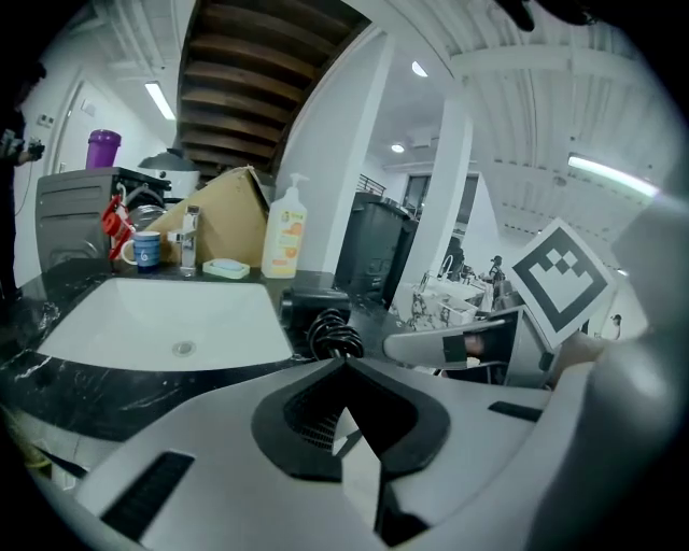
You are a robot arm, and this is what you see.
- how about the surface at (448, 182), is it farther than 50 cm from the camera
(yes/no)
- Yes
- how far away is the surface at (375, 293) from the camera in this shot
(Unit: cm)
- 136.2 cm
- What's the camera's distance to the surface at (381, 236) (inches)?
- 46.8 in
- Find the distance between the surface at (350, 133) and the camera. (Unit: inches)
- 30.4 in
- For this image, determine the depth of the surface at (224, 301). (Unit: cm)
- 29.3 cm
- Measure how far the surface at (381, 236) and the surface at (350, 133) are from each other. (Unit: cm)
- 71.8 cm
